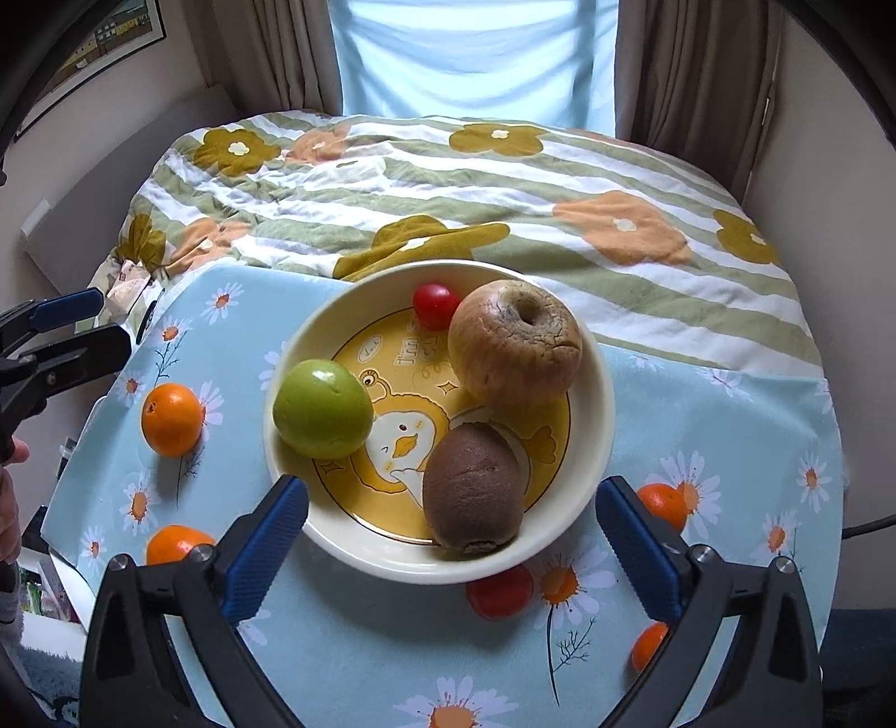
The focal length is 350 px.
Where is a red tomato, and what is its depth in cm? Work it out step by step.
Location: (437, 302)
Endpoints: (423, 326), (442, 286)
Span in pixels = √((442 − 423)² + (326 − 286)²) = 44 px
Real span ≈ 3.0 cm
Depth = focal length × real span ÷ span in pixels = 350 × 3.0 ÷ 44 = 23.9 cm
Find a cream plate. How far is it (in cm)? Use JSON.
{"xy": [365, 514], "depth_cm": 17.7}
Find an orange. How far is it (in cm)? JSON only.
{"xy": [172, 418], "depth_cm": 18.6}
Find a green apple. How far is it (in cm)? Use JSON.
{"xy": [322, 405], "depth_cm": 16.4}
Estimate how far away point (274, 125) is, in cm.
91.1
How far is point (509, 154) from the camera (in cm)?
71.2
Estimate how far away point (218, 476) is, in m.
0.200
